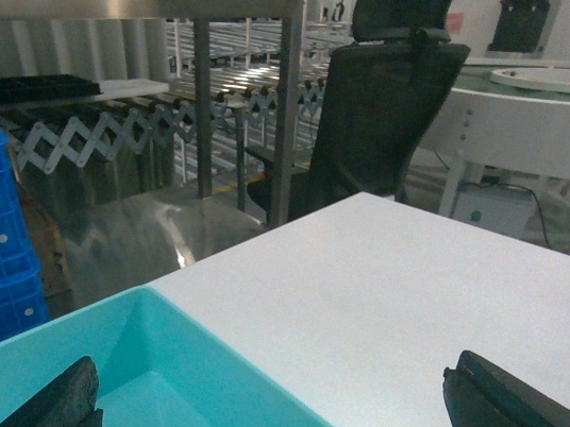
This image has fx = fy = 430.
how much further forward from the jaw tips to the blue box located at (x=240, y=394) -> 157 millimeters.
